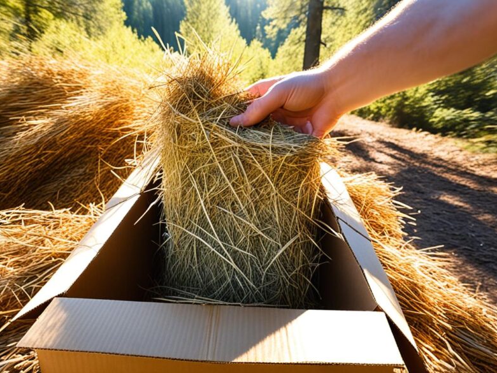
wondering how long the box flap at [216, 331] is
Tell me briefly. The length of the box flap at [216, 331] is about 33.4cm.
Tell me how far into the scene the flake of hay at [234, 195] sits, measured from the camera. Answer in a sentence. From the look of it, the flake of hay at [234, 195] is 47.2cm from the camera.
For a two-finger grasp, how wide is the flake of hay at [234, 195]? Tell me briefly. In reality, the flake of hay at [234, 195] is 22.1cm wide.
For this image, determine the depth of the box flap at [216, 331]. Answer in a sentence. From where the picture was taken, the box flap at [216, 331] is about 33.3cm away.
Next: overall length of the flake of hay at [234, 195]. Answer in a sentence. The estimate for the length of the flake of hay at [234, 195] is 35.6cm.
